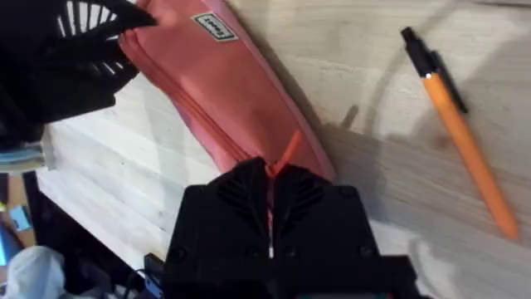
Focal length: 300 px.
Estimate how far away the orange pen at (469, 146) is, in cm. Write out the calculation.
Actual size ~ 14.7 cm
Endpoints: (410, 27), (515, 237)
Apparent size = sqrt((515 - 410)**2 + (237 - 27)**2) = 235 px
Depth = focal length * actual size / apparent size = 300 * 14.7 / 235 = 18.8 cm
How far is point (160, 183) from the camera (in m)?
0.42
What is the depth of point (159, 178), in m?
0.41
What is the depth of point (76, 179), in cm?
58.8
